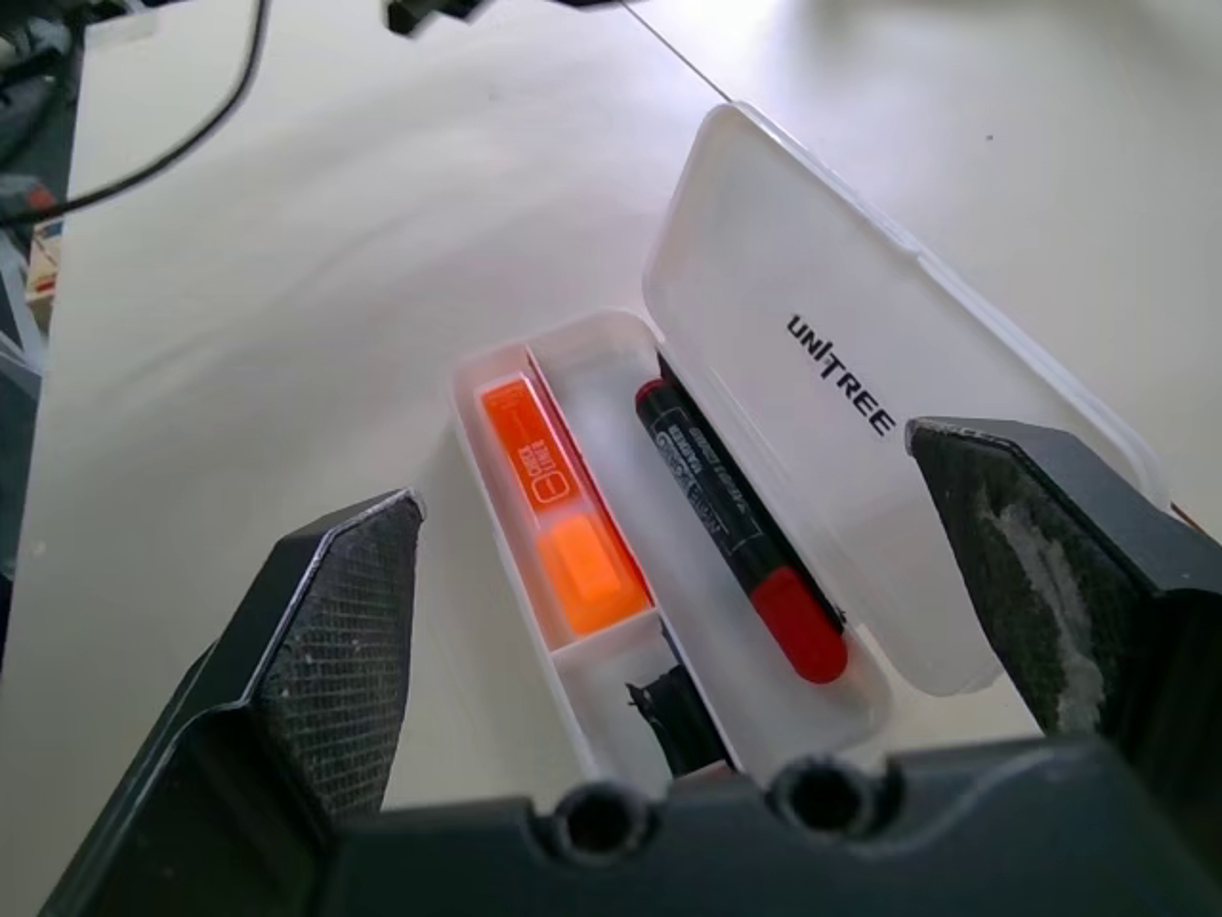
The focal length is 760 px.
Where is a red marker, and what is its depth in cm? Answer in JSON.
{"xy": [799, 619], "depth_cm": 21.9}
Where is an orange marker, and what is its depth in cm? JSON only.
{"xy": [592, 572], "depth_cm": 23.3}
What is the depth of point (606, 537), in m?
0.241
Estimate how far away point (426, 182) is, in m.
0.403
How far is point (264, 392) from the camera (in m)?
0.315
